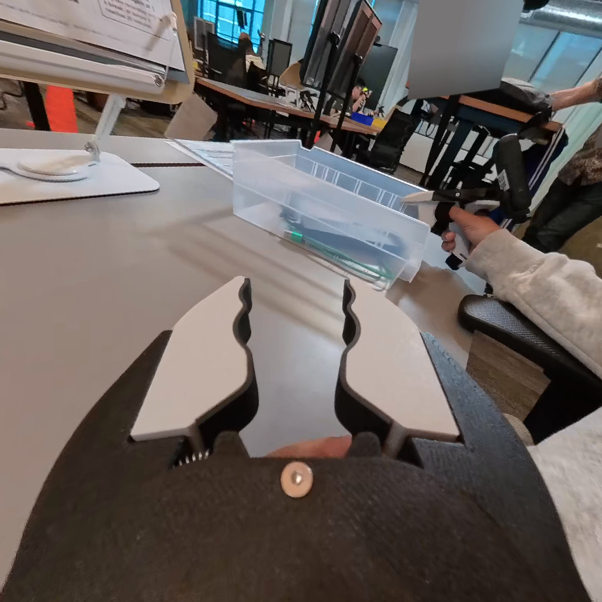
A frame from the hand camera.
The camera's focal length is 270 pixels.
Input: What depth would a depth sensor at the camera report for point column 160, row 254?
Output: 0.296 meters.
Input: depth from camera for the white document stand located at column 69, row 172
Output: 0.360 meters.
Input: How far away from the viewer does the grey table located at column 86, row 289 sit?
Output: 0.232 meters.
Input: How far from the camera would you say the black chair armrest located at column 520, row 337 is?
Output: 0.310 meters.
Input: Let me know the depth of the green plug located at column 296, row 236.
Output: 0.388 meters.
